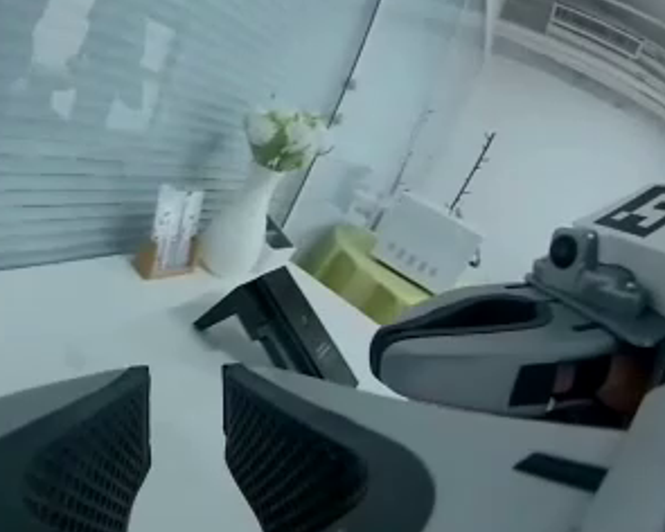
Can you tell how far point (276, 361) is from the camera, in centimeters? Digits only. 40.5
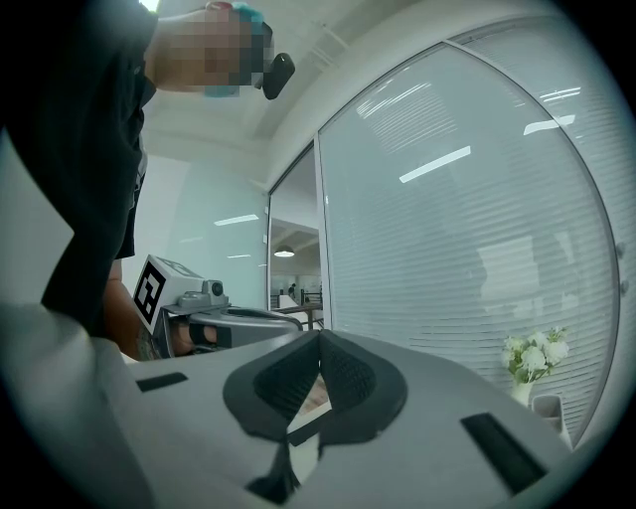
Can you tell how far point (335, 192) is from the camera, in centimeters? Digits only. 76.7
